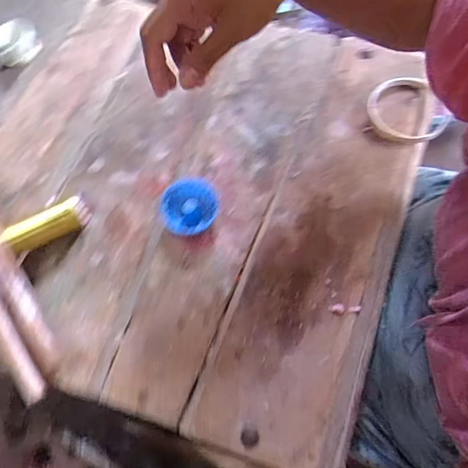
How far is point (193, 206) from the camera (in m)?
0.454
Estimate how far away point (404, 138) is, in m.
0.495
